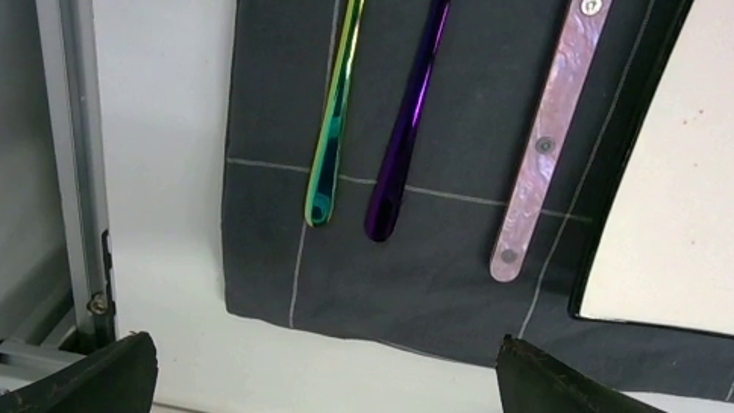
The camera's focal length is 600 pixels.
1. How far would the fingers have to move in a straight line to touch the dark placemat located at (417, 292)? Give it in mm. Digits only.
108
2. If I wanted my jaws lined up with the purple handle located at (387, 192), how far would I slide sideways? Give it in mm.
right 21
3. if the hand moves 140 mm straight ahead, does it still fall short of the pink-handled knife
Yes or no?
no
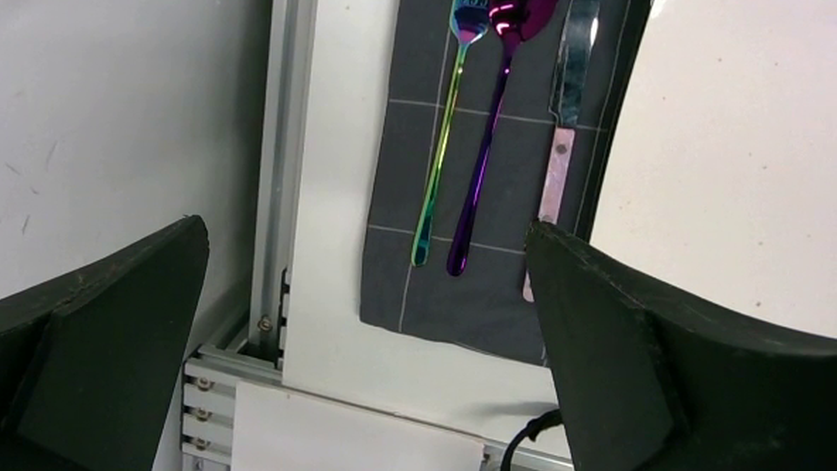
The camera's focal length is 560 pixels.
4. How far would the fingers have to move in a straight line to touch the pink-handled knife? Give it in mm. Digits only.
228
5. If I wanted my jaws lined up with the purple handle located at (458, 253), how far would I slide sideways? Give it in mm.
right 54
6. if the hand moves 60 mm straight ahead, does it still fall short of the purple handle located at (458, 253)
Yes or no?
yes
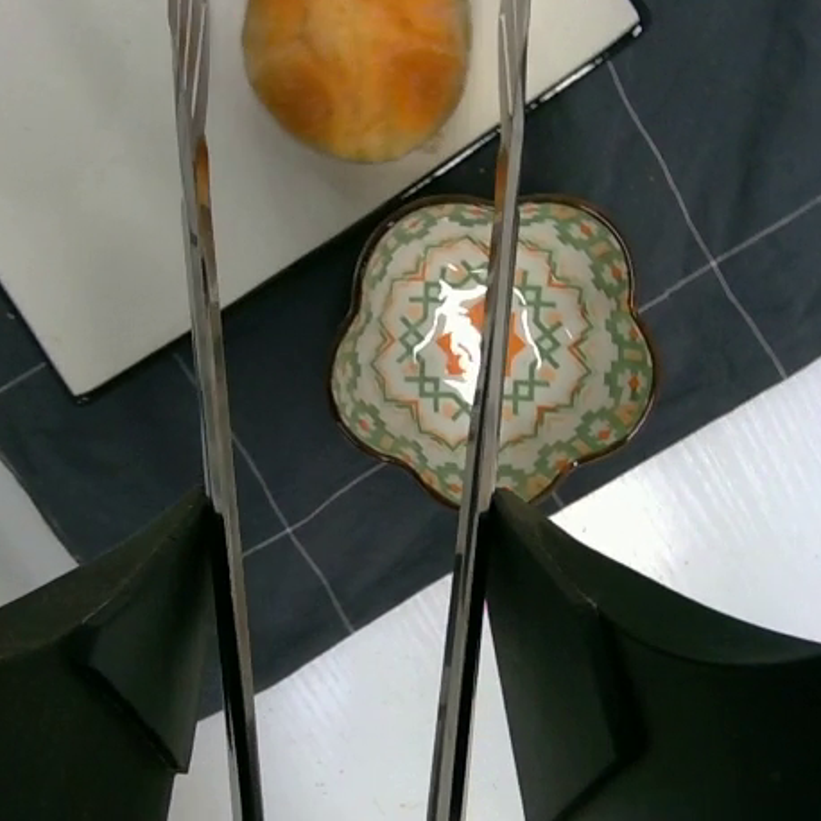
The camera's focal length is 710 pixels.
7. How far would the fingers have to move in a straight line to touch the dark placemat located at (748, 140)? Give it in mm. Digits only.
188
